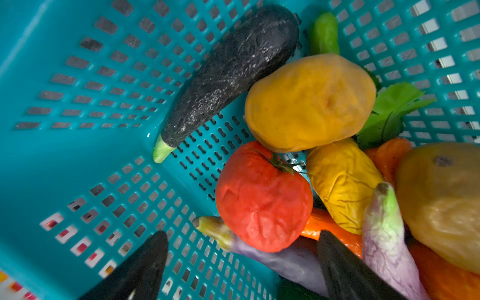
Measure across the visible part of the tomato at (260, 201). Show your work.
Real size ≈ 5.3 cm
Edges: (236, 233), (284, 171)
Apparent size = √((284 - 236)² + (233 - 171)²) = 78 px
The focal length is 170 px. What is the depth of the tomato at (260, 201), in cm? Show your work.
Depth = focal length × real size / apparent size = 170 × 5.3 / 78 = 11.6 cm
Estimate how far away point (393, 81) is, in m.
0.123
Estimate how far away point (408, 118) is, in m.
0.131
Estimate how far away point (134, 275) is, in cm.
6.8
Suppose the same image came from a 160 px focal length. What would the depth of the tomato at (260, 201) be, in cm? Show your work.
Depth = focal length × real size / apparent size = 160 × 5.3 / 78 = 10.9 cm
